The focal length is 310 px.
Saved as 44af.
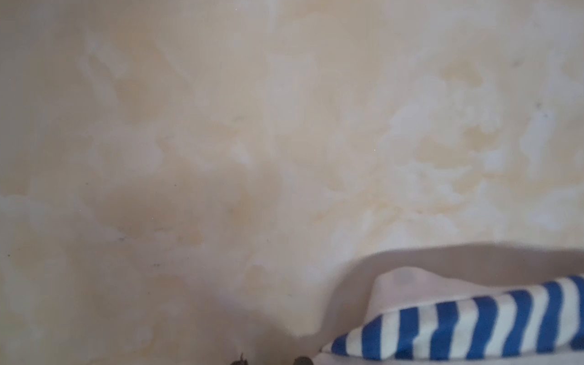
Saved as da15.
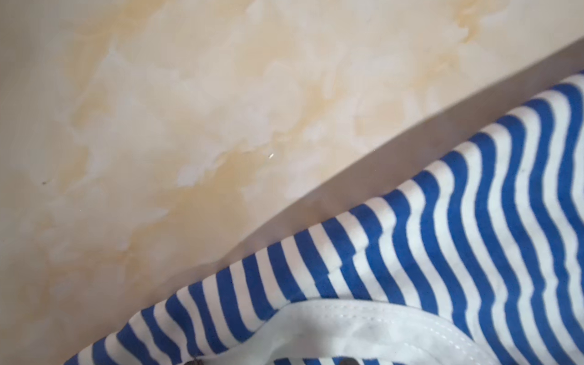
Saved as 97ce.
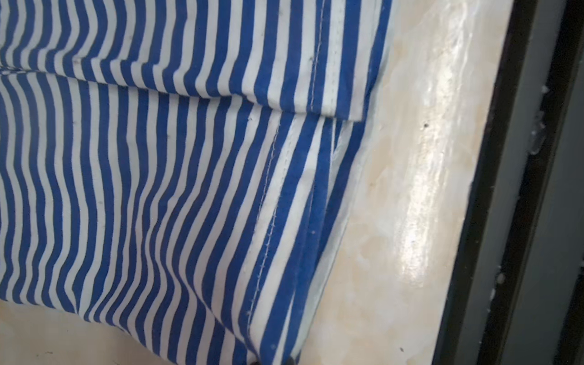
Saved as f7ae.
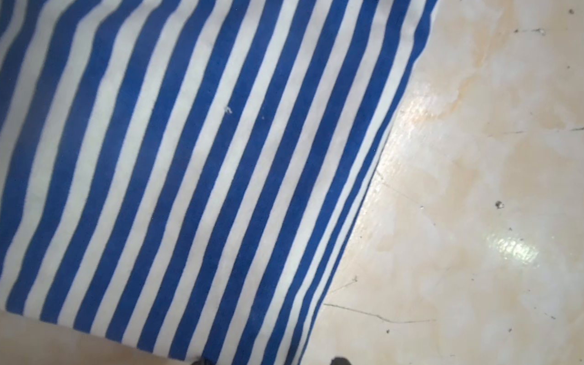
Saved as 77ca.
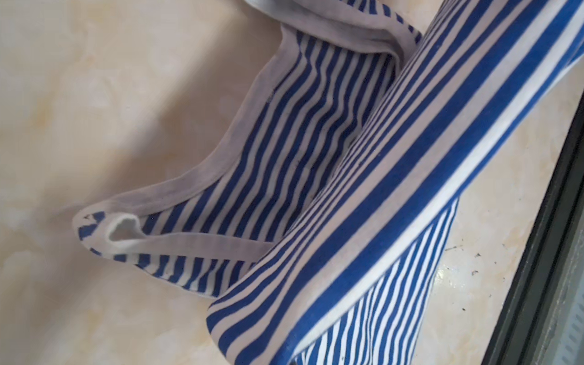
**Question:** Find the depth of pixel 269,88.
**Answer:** 0.193 meters

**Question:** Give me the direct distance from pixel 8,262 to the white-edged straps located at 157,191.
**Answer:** 0.073 meters

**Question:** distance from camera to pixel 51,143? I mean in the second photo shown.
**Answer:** 0.087 meters

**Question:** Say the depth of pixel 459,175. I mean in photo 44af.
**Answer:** 0.097 meters

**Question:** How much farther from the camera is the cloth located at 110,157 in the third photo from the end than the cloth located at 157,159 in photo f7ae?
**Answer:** 0.044 meters

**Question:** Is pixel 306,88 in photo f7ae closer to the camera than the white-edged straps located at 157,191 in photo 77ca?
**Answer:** yes

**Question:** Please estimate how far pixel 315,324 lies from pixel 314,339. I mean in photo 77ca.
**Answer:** 0.004 meters

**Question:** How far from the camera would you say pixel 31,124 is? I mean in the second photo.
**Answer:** 0.086 meters

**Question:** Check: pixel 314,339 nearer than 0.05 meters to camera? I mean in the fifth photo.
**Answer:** no

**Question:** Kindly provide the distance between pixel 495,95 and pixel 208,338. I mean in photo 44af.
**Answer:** 0.112 meters

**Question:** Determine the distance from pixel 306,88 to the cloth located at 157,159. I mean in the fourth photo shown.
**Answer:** 0.054 meters

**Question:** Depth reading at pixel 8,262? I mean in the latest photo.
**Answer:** 0.129 meters

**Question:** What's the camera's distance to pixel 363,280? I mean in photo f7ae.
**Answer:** 0.133 meters

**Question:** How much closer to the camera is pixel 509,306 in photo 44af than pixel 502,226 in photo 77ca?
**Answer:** 0.203 meters

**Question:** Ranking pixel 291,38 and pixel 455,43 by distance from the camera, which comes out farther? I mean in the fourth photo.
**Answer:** pixel 455,43

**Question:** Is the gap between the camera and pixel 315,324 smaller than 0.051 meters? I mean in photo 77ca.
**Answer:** no

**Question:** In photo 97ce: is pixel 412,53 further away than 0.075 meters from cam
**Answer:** yes

